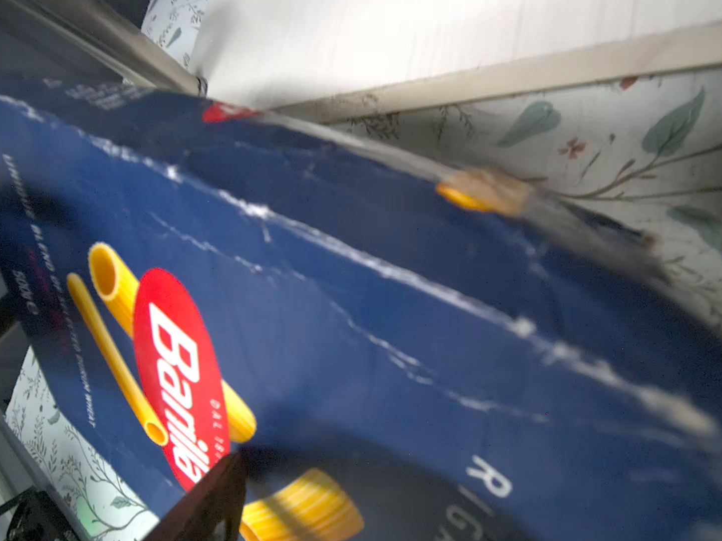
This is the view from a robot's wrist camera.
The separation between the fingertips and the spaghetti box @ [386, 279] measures 6.7 cm.
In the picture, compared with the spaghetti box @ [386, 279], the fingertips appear lower.
